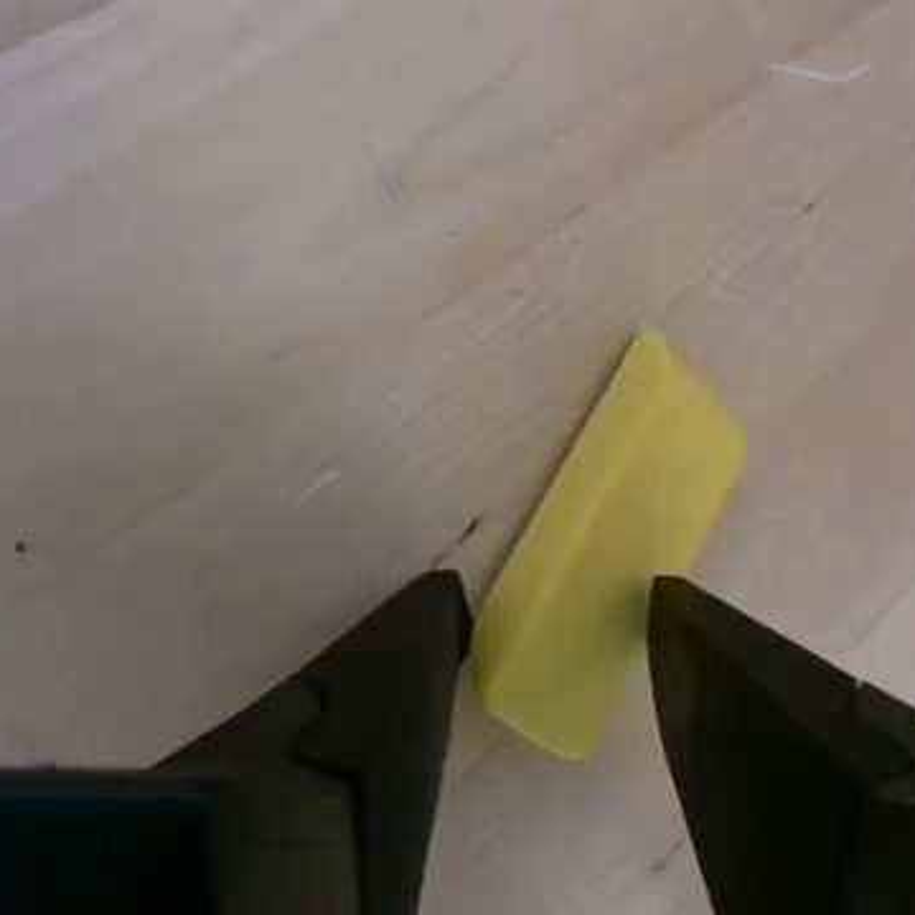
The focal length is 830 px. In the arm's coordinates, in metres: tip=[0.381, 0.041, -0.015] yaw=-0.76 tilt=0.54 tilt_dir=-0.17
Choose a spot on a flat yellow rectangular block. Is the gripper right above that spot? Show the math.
Flat yellow rectangular block: at (616, 545)
Spot straight below the gripper: (546, 609)
Error right in the picture ≈ 0.003 m
Error up in the picture ≈ 0.010 m
Picture right, in the arm's axes = (cos(yaw), sin(yaw)) = (cos(-0.76), sin(-0.76)) = (0.725, -0.689)
Picture up, in the arm's axes = (-sin(yaw), cos(yaw)) = (0.689, 0.725)
Move = error right × picture right + error up × picture up = 0.003 × (0.725, -0.689) + 0.010 × (0.689, 0.725) = (0.009, 0.005) m
New position = tip + move = (0.381, 0.041) + (0.009, 0.005) = (0.390, 0.046) m
Distance to move = √(0.009² + 0.005²) = 0.010 m
Lined up (within 0.02 m)? 0.010 < 0.02, so yes
